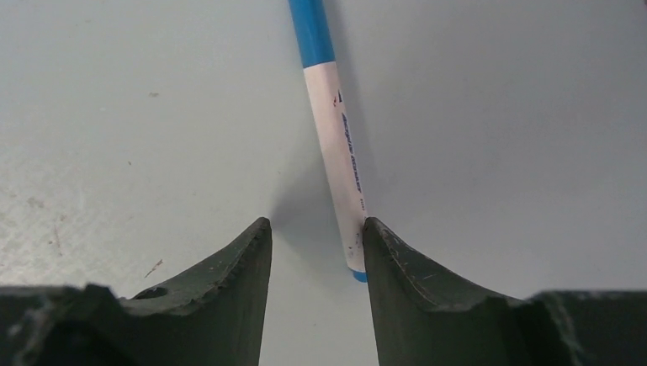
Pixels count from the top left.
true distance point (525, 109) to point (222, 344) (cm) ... 15.0
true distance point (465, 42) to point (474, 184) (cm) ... 6.0
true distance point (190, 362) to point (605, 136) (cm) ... 19.1
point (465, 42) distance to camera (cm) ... 14.6
